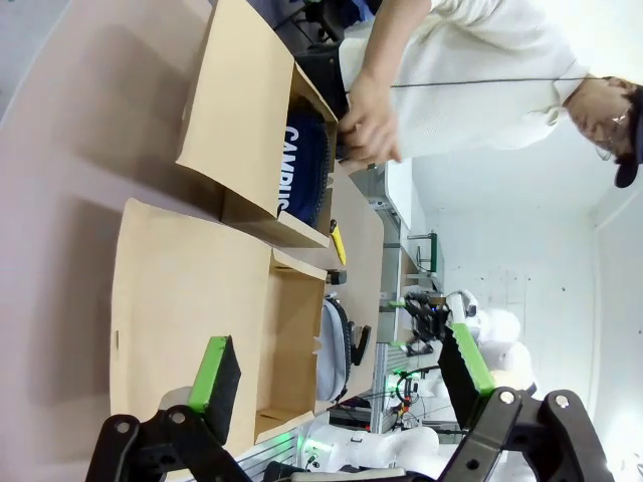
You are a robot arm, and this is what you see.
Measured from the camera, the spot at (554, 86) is sixty-four centimetres away.
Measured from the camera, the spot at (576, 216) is three hundred three centimetres away.
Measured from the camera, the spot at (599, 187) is two hundred sixty-three centimetres away.
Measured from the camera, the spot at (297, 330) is sixty centimetres away.
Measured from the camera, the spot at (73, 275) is twenty-seven centimetres away.
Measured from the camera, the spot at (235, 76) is thirty-three centimetres away.
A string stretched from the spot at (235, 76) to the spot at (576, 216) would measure three hundred seventy-eight centimetres.
